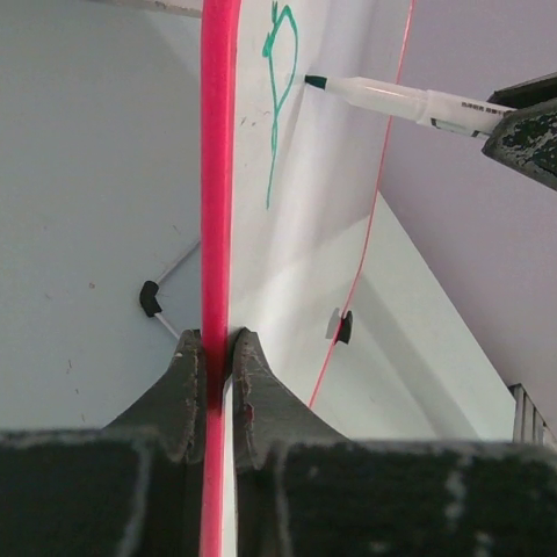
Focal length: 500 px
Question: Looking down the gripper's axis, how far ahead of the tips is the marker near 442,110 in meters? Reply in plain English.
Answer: It's 0.053 metres.

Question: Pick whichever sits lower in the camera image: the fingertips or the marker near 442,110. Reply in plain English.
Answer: In the camera image, the fingertips appear lower than the marker near 442,110.

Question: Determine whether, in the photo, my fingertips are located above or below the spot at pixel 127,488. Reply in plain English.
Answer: The fingertips appear above the spot at pixel 127,488 in the photo.

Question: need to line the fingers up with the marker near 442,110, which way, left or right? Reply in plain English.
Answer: Confirmed: right.

